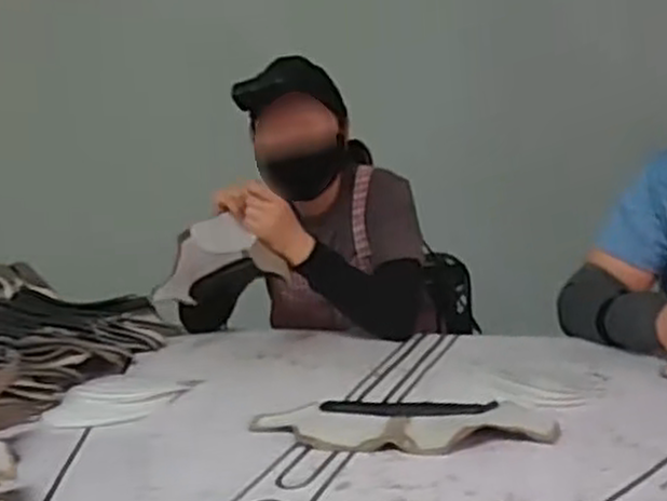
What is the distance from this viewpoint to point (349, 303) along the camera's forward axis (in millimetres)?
1320

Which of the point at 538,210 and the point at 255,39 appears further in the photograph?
the point at 255,39

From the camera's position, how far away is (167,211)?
2868mm

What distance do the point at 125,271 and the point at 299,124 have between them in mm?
1689

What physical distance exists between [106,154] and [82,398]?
1742 mm

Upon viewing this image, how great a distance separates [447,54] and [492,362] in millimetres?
1426

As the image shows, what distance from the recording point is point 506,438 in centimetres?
91.3

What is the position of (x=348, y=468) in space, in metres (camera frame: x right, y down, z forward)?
(0.016, 0.237, 0.901)

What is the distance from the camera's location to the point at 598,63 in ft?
6.824

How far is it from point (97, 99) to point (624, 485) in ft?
7.512

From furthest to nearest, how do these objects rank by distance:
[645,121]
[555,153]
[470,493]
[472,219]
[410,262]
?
[472,219]
[555,153]
[645,121]
[410,262]
[470,493]

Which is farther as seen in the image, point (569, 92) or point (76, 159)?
point (76, 159)

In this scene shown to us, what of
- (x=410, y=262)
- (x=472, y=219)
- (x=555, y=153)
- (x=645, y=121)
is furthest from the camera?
(x=472, y=219)

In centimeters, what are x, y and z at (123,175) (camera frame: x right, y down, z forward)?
(-70.7, -25.2, 279.0)

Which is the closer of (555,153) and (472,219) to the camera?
(555,153)

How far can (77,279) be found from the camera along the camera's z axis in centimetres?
277.7

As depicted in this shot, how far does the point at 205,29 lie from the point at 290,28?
11.96 inches

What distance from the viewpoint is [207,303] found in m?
1.508

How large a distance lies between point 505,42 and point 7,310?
58.84 inches

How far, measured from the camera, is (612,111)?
2098 mm

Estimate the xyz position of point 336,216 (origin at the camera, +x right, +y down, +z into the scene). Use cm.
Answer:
(0.5, -5.9, 144.2)

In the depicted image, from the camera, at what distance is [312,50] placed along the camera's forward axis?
256.3 cm

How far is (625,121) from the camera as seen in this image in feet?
6.815
